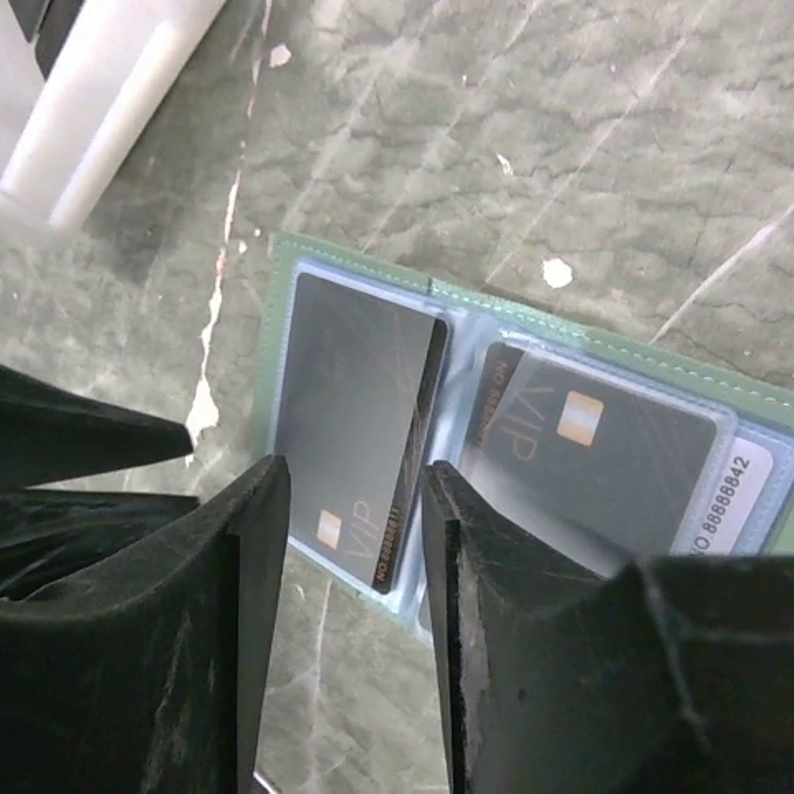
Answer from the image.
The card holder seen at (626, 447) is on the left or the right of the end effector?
right
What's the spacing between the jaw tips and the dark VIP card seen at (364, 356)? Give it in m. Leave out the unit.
0.044
